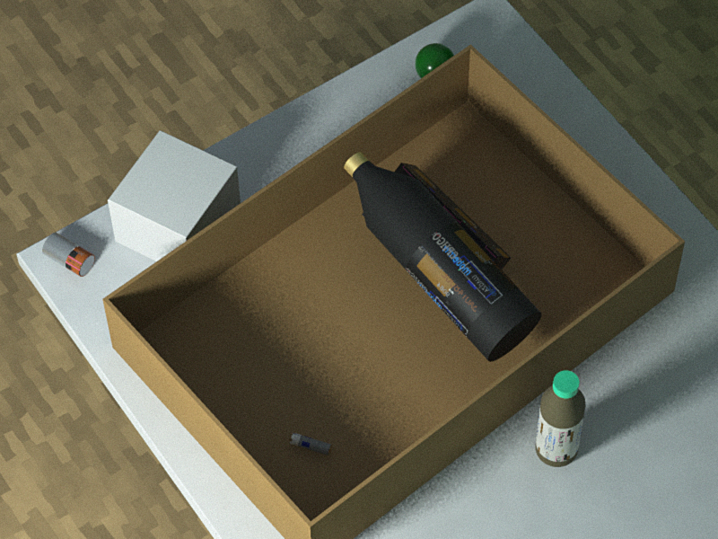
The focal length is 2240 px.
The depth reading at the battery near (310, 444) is 2.74 metres.
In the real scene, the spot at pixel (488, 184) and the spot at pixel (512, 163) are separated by 0.05 metres, point to point.
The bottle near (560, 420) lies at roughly 2.64 metres from the camera.
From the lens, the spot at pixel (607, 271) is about 2.88 metres away.
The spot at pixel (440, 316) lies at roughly 2.85 metres from the camera.
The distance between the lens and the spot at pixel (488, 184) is 2.96 metres.
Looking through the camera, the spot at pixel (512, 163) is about 2.97 metres away.
